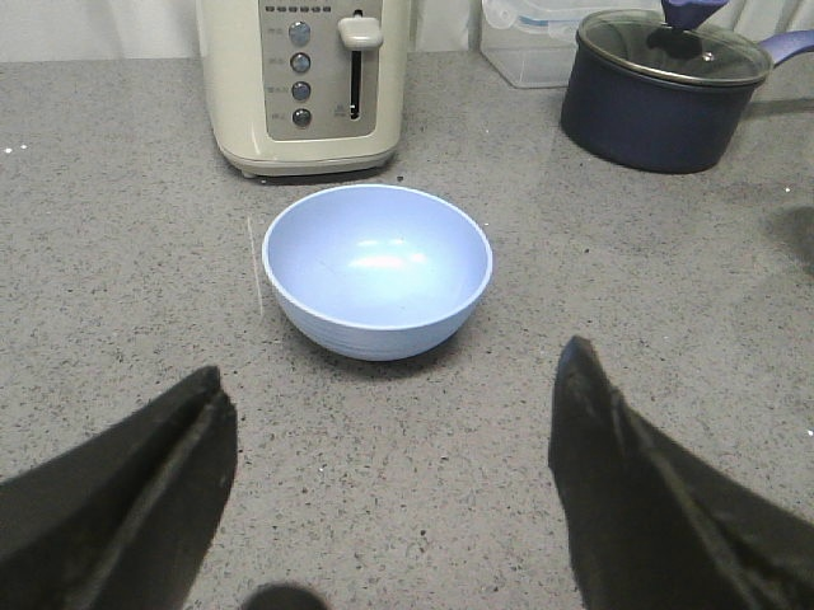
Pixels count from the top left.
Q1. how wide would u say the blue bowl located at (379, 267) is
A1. Just about 12.5 centimetres.

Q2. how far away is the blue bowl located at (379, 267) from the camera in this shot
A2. Maybe 41.5 centimetres.

